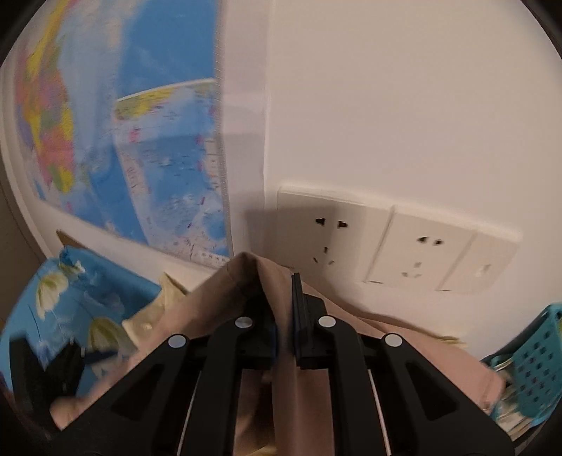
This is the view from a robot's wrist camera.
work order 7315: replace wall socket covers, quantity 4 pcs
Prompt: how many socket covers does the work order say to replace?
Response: 4 pcs

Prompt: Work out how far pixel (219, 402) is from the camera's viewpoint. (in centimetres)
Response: 4.2 cm

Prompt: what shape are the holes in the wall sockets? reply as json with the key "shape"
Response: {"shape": "round"}

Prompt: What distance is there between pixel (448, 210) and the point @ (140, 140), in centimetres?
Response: 27.1 cm

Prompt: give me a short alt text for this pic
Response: a gripper holds a draped brownish-pink cloth near a white wall with power sockets.

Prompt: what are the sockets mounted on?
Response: the white wall

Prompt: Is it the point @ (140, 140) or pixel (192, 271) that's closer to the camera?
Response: the point @ (140, 140)

